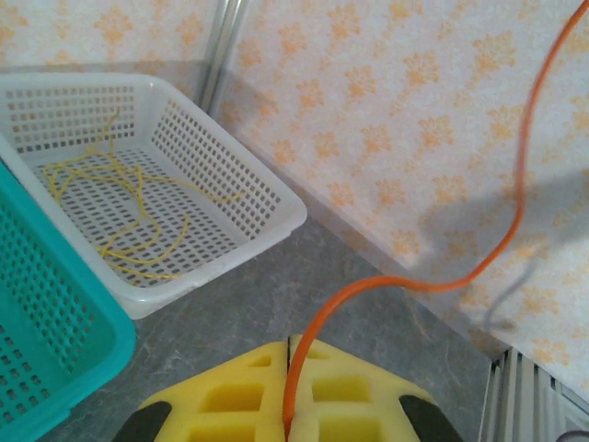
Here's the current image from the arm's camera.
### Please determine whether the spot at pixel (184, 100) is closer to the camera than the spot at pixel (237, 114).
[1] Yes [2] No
[1]

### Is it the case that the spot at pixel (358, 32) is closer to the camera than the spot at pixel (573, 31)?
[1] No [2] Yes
[1]

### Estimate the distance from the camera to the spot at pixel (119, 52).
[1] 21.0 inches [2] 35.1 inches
[1]

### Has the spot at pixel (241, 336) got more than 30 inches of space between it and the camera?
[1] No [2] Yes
[1]

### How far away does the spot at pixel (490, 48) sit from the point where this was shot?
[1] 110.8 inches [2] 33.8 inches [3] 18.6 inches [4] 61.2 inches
[3]

